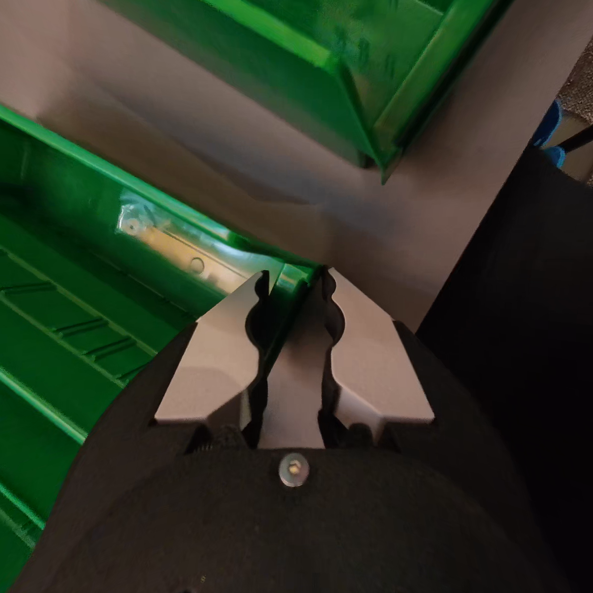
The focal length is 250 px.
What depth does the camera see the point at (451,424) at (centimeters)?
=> 6.1 cm
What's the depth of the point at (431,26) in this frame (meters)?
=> 0.128 m
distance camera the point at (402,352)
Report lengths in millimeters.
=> 80 mm
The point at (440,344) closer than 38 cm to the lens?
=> yes
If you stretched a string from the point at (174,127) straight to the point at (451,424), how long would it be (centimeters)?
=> 22.9 cm
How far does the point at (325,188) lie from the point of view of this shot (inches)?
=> 6.2 in
